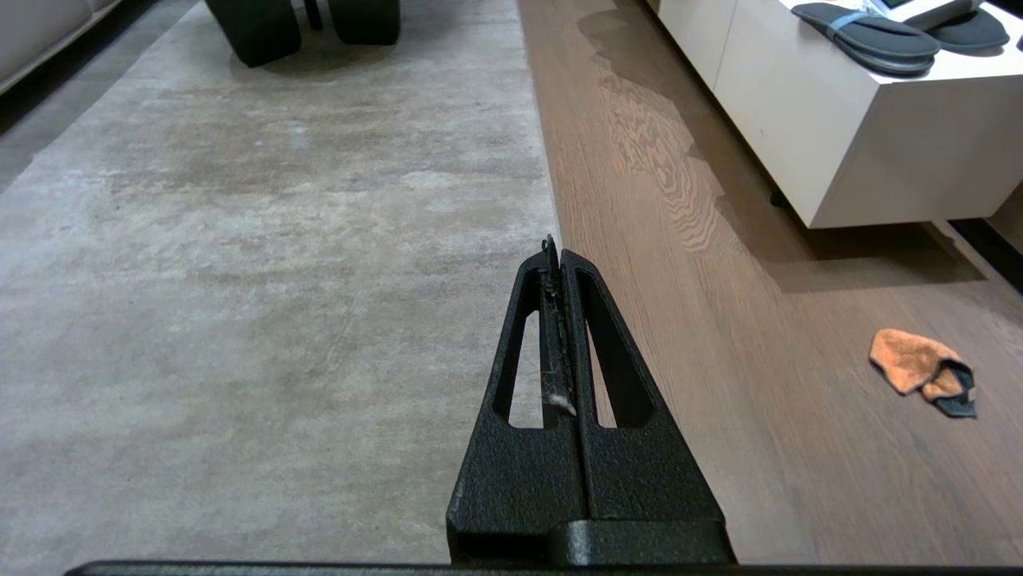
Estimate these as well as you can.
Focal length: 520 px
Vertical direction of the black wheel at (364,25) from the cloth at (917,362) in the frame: up
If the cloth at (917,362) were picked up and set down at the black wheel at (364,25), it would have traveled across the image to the left.
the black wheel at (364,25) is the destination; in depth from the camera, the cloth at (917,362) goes farther
